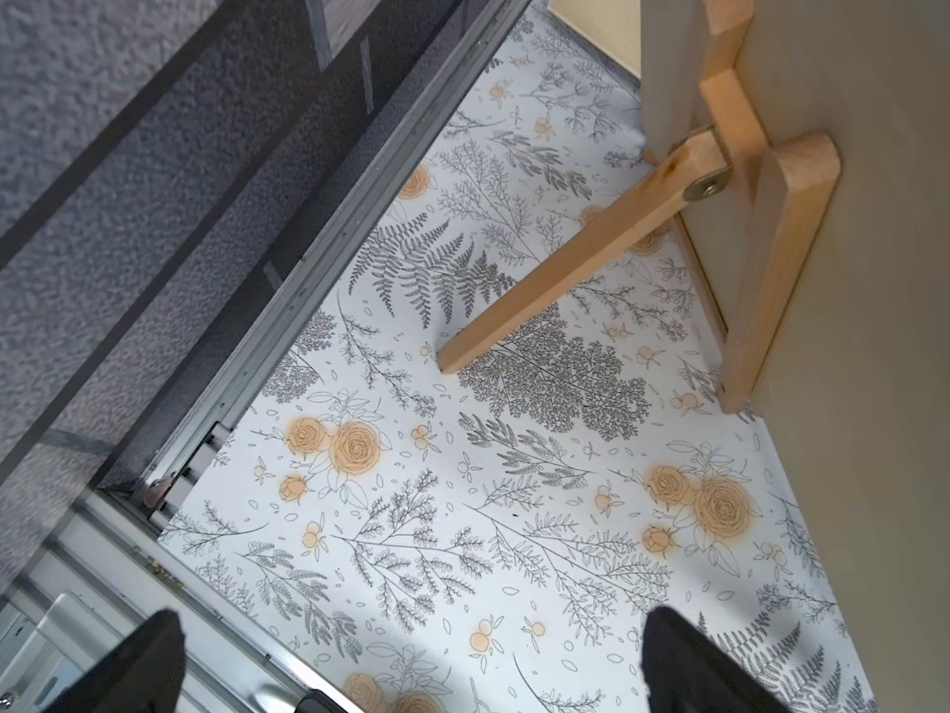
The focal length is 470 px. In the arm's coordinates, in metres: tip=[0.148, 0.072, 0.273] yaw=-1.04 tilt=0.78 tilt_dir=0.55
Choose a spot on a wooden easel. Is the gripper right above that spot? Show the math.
Wooden easel: at (785, 176)
Going straight down, the gripper lands at: (414, 553)
Gap right in the image: about 0.123 m
Gap up in the image: about 0.119 m
Image right, in the arm's axes = (cos(yaw), sin(yaw)) = (cos(-1.04), sin(-1.04)) = (0.506, -0.862)
Image up, in the arm's axes = (-sin(yaw), cos(yaw)) = (0.862, 0.506)
Move = gap right * image right + gap up * image up = 0.123 * (0.506, -0.862) + 0.119 * (0.862, 0.506) = (0.165, -0.046) m
Goal = tip + move = (0.148, 0.072) + (0.165, -0.046) = (0.313, 0.026) m
Length of the move = sqrt(0.165^2 + (-0.046)^2) = 0.171 m
Lined up (within 0.02 m)? 0.171 >= 0.02, so no
